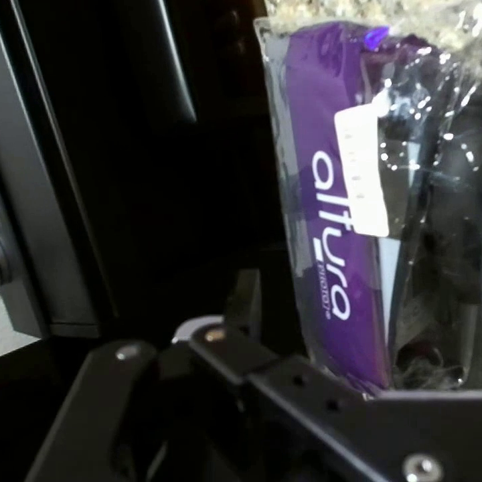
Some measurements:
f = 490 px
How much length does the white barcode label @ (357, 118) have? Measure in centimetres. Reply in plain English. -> Around 5.1cm long.
